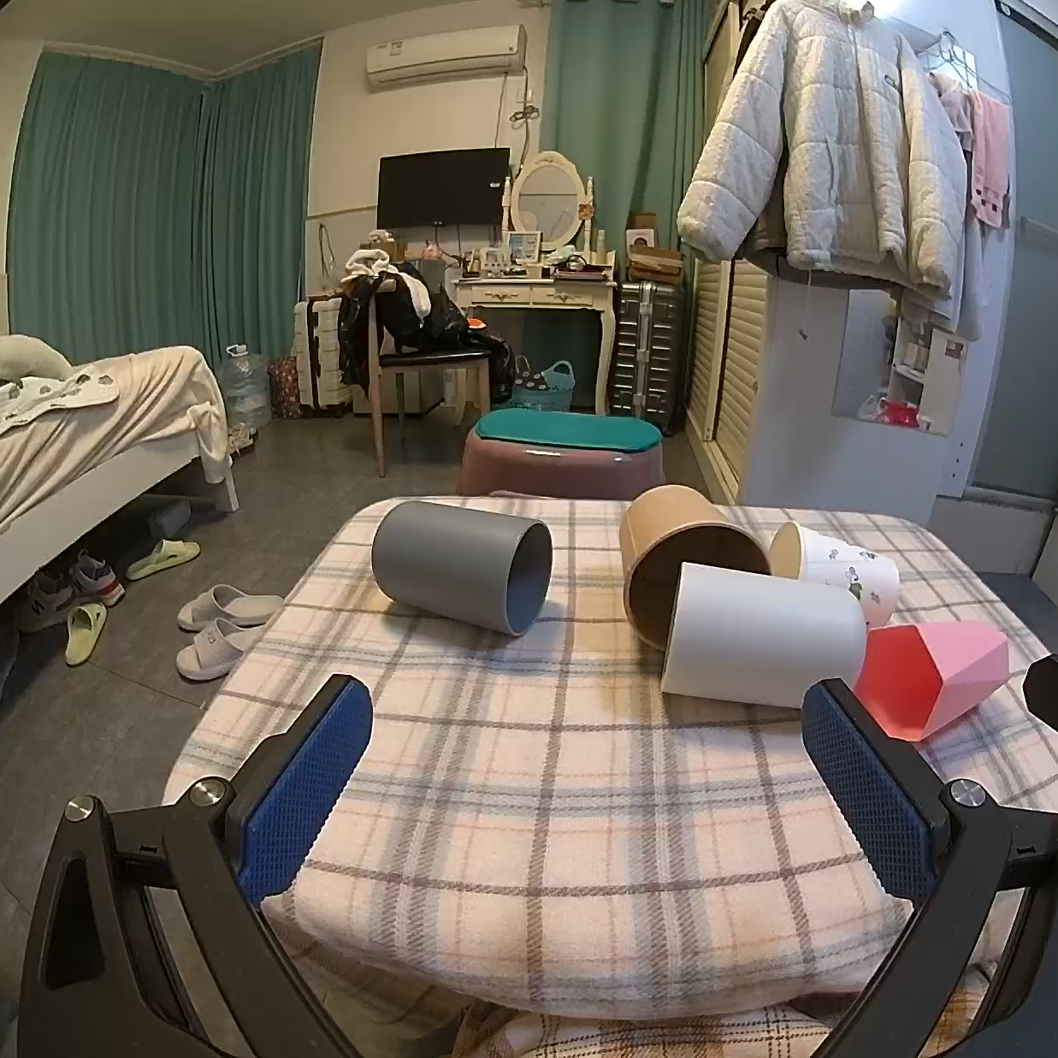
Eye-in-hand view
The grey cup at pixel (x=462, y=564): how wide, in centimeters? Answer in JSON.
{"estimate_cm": 6.8}

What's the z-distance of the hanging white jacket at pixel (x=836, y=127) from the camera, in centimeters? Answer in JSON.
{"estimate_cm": 76.1}

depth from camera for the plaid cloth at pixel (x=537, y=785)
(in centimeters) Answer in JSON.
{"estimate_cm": 22.5}

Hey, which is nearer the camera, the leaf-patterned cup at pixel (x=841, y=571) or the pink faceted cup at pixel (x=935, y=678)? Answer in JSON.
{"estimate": "pink faceted cup"}

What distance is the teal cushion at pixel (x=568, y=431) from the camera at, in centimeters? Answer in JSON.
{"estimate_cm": 86.7}

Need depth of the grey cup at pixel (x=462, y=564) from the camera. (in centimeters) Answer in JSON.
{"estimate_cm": 29.8}

